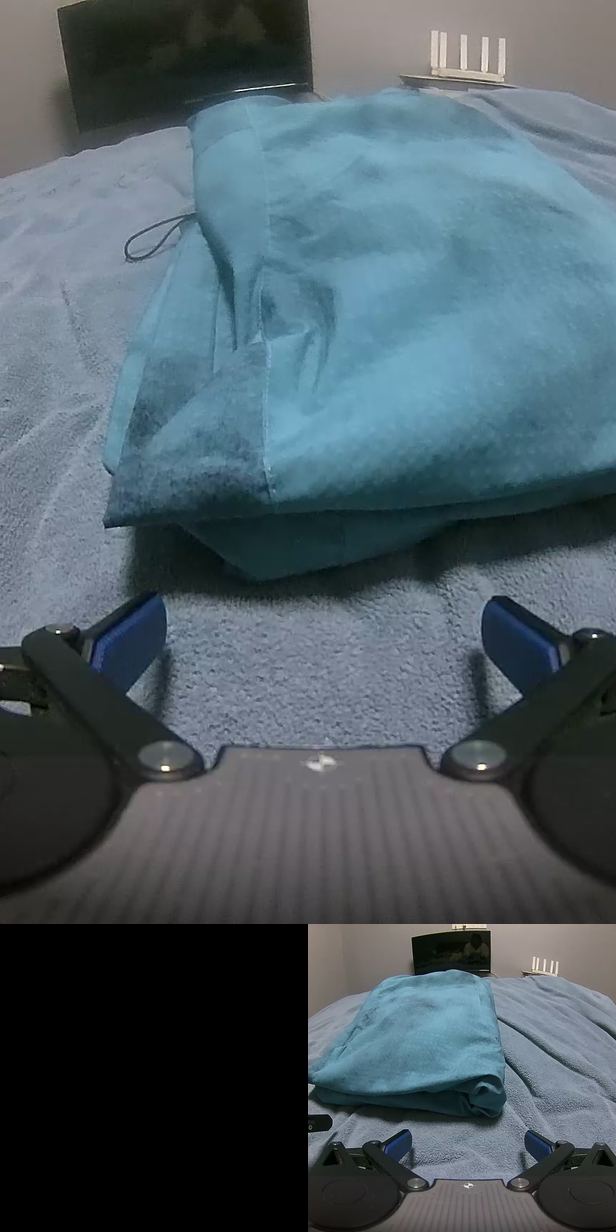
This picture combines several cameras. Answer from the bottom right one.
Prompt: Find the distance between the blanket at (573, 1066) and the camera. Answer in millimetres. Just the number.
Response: 258

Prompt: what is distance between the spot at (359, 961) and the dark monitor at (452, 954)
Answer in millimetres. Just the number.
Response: 1366

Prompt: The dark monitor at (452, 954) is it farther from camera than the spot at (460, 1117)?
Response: yes

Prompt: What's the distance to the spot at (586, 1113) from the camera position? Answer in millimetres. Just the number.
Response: 184

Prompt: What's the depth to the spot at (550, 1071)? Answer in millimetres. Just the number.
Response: 258

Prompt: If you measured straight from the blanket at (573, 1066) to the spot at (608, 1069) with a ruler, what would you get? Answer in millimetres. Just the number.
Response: 76

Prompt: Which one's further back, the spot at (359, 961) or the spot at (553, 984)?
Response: spot at (359, 961)

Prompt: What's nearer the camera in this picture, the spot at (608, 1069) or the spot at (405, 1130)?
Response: spot at (405, 1130)

